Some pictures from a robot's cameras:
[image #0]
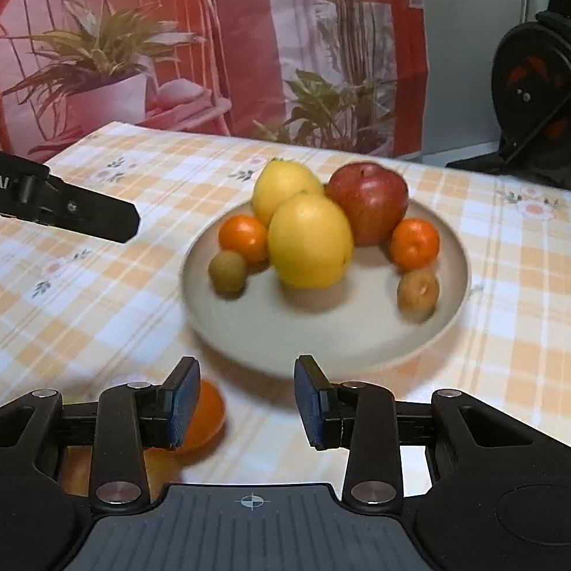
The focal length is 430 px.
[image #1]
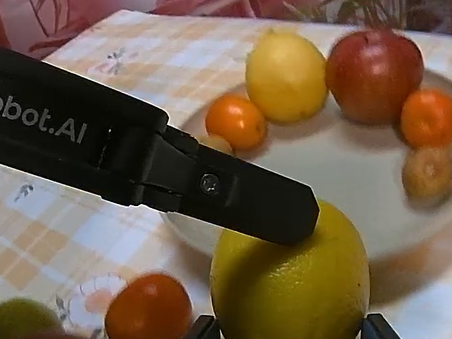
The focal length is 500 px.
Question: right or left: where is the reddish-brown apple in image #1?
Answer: Right

